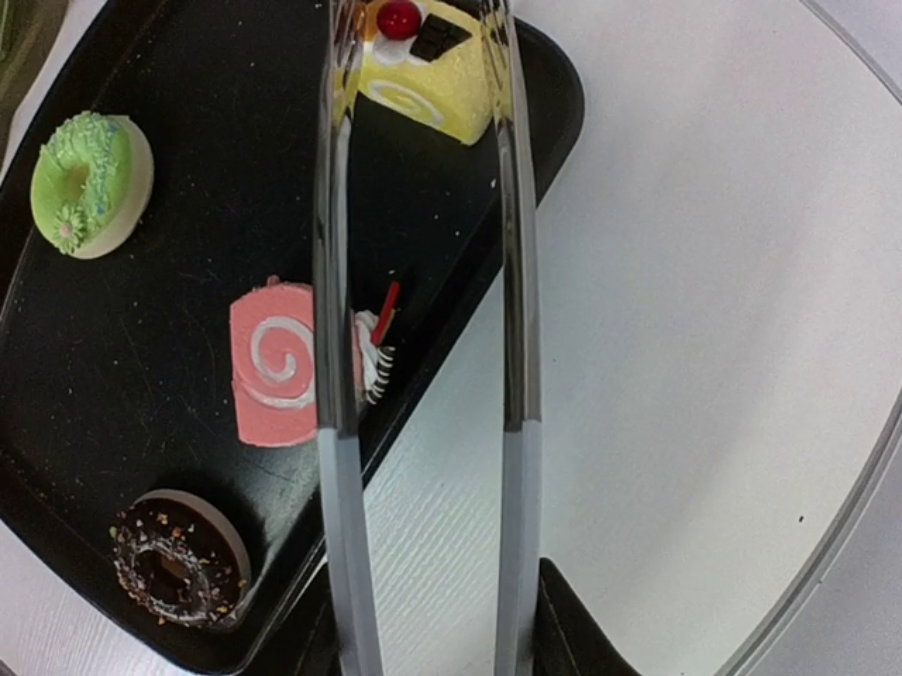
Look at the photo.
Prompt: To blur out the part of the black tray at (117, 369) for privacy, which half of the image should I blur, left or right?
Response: left

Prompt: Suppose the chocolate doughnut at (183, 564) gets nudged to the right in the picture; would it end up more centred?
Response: yes

